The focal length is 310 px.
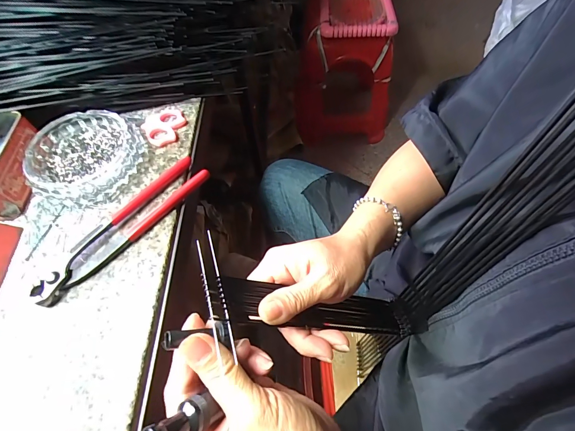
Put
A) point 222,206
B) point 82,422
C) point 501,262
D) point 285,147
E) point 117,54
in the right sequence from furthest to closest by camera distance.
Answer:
1. point 285,147
2. point 222,206
3. point 117,54
4. point 82,422
5. point 501,262

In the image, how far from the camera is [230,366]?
0.559 ft

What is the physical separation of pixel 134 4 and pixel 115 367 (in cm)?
40.8

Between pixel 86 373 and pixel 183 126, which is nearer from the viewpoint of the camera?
pixel 86 373

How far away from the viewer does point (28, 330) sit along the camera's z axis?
0.918 feet

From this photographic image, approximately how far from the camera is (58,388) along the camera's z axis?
253 mm

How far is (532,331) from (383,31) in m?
1.068

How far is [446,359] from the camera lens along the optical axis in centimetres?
23.6

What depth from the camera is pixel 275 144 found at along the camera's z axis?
1351mm

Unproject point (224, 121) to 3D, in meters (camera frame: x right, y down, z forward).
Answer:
(-0.208, -0.308, 1.016)

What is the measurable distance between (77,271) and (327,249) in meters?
0.241

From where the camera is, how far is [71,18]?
1.224 feet

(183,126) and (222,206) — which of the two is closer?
(183,126)

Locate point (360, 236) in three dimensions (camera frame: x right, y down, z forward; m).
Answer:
(0.062, 0.017, 0.261)

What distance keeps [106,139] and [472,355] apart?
426mm

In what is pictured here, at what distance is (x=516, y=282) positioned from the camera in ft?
0.575

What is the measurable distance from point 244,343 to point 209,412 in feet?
0.130

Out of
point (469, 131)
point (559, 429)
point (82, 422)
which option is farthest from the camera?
point (469, 131)

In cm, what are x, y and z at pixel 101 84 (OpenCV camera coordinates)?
(-22.5, -15.8, 37.5)

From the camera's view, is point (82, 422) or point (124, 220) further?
point (124, 220)

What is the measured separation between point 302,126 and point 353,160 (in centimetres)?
26.7

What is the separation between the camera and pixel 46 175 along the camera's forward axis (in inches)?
13.79

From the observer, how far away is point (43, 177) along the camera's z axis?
0.346 meters
